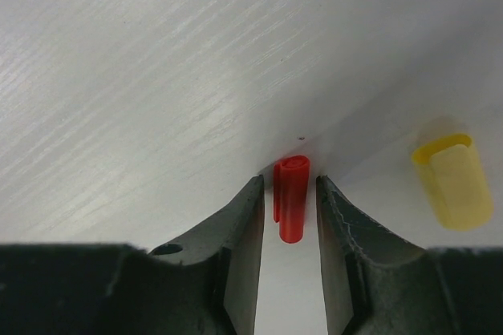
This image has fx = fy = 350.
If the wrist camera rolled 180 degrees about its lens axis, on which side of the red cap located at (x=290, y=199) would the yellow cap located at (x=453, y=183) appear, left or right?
Left

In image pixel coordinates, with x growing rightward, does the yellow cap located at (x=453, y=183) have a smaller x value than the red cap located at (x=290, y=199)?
No

